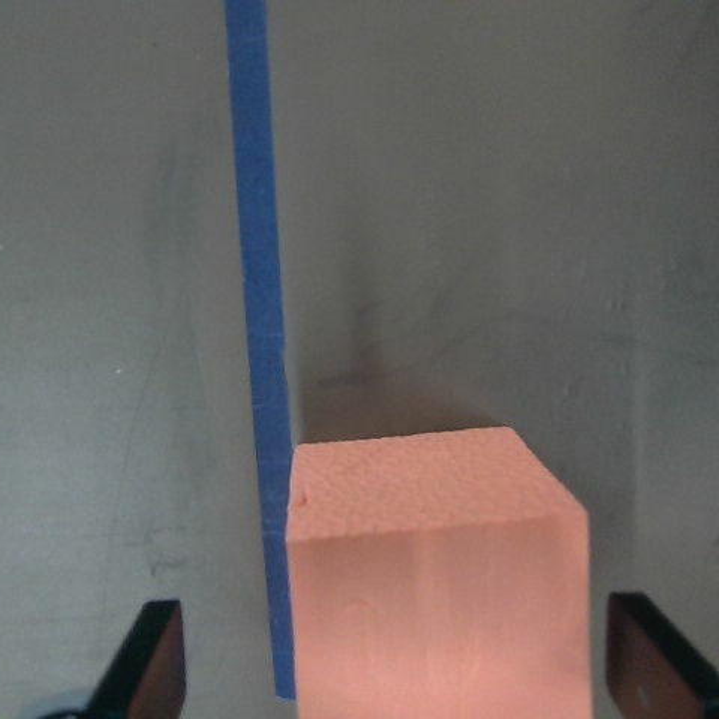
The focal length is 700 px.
In the tool frame, what's the up/down move from the current aim to the matte orange foam cube located at (441, 545) in m? 0.025 meters up in the wrist view.
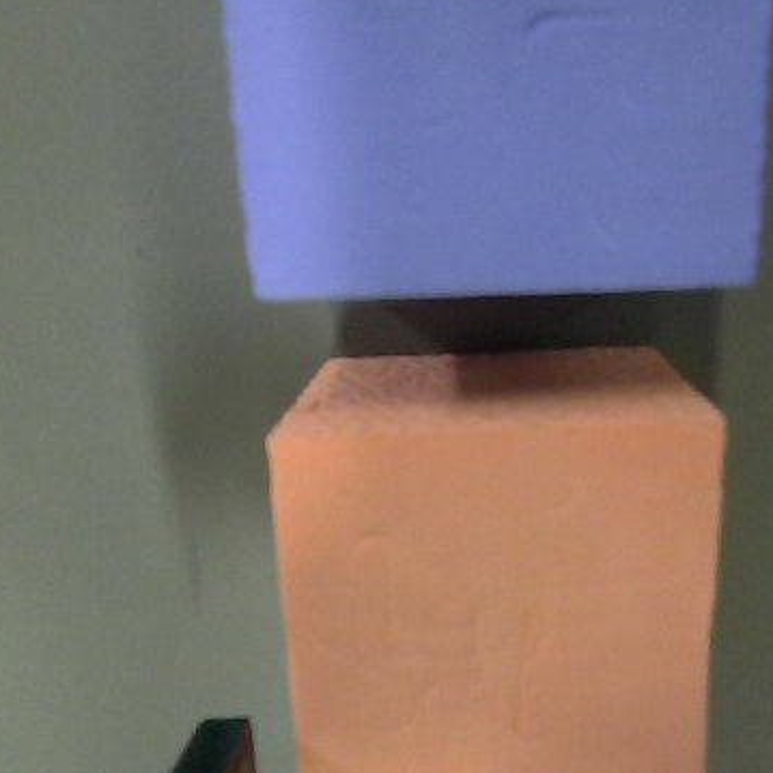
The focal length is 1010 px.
In the tool frame, what's the up/down move from the current aim to the matte purple foam cube located at (455, 136) in m? 0.086 meters up in the wrist view.
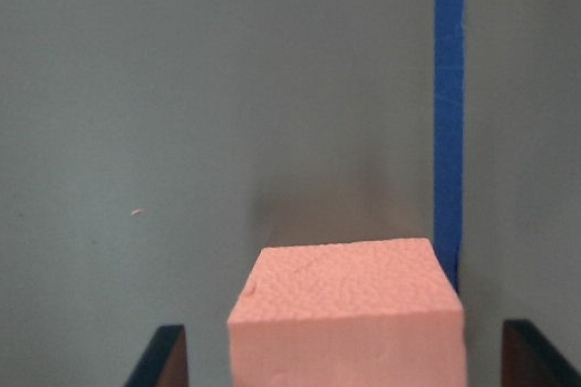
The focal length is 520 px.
In the tool frame, what's the up/down move from the current aim to the matte orange foam cube located at (342, 329) in m? 0.017 meters up in the wrist view.
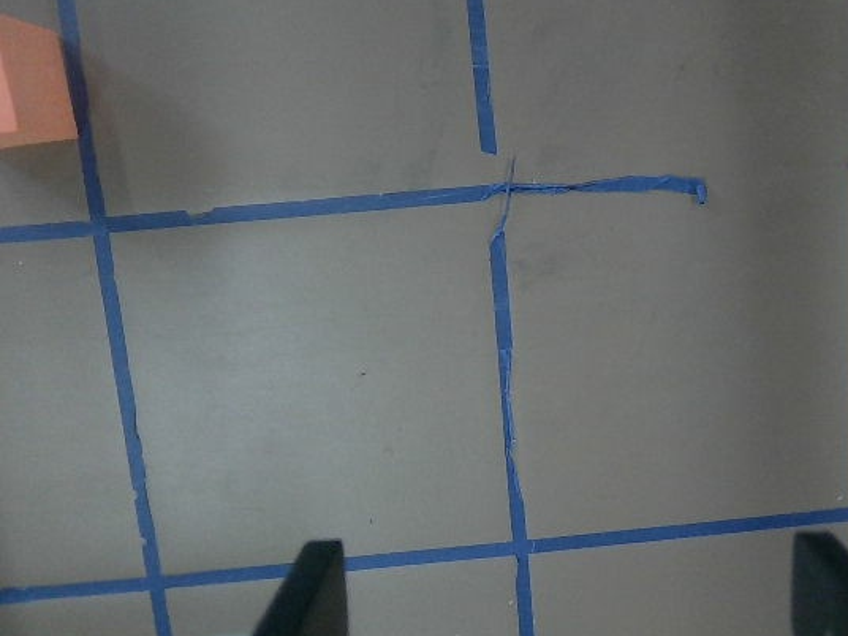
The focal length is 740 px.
In the tool frame, what's the up/down move from the current aim to the matte orange foam cube located at (37, 113) in m? 0.129 meters up in the wrist view.
